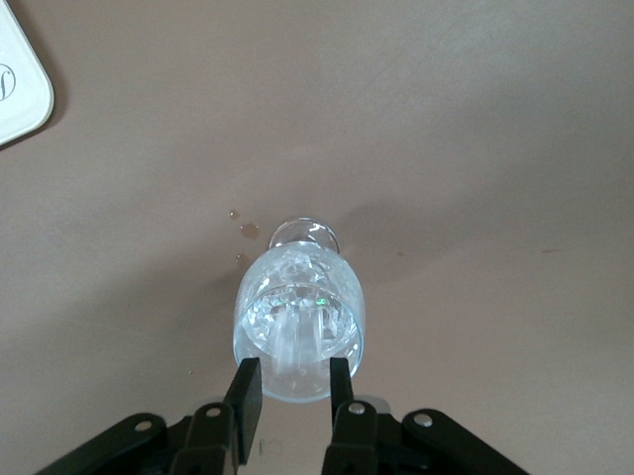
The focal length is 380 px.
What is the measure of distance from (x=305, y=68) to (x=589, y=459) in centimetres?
51.9

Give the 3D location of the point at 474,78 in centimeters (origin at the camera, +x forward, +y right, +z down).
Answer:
(34.6, 14.0, -14.6)

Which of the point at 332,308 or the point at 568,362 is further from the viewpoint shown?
the point at 568,362

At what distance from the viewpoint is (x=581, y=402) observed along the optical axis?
41.4 centimetres

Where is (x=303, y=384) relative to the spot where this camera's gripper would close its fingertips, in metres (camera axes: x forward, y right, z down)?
(0.035, 0.003, 0.016)

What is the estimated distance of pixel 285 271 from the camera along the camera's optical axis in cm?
22.8

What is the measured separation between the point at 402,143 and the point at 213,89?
0.179 m

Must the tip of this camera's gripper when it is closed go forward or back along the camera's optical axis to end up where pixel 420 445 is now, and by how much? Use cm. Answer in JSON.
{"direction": "back", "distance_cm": 6.3}

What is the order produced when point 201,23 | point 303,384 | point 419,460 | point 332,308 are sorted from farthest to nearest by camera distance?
point 201,23, point 332,308, point 303,384, point 419,460

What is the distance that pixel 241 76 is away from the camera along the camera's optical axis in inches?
13.46

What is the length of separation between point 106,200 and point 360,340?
0.284 metres

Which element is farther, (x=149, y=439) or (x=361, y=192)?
(x=361, y=192)

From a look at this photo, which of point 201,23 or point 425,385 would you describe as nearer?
point 201,23

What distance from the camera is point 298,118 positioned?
350 millimetres

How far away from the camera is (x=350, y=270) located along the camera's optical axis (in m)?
0.236

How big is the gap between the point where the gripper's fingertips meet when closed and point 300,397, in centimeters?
3.6

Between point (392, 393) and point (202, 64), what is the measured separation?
1.228 ft

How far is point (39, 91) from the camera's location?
339mm

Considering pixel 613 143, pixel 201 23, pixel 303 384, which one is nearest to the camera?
pixel 303 384

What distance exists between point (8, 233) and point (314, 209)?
296 mm

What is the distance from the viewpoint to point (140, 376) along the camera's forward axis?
0.398 metres

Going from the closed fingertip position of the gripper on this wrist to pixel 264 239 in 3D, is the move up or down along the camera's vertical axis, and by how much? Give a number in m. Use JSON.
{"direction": "up", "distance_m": 0.059}

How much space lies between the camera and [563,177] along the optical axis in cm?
36.5

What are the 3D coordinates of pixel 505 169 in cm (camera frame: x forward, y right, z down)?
(36.2, 17.7, -6.6)

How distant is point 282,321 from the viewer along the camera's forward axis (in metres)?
0.218

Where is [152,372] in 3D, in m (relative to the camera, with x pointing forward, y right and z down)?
(0.397, -0.174, 0.139)

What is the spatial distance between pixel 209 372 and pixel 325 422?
13.5 centimetres
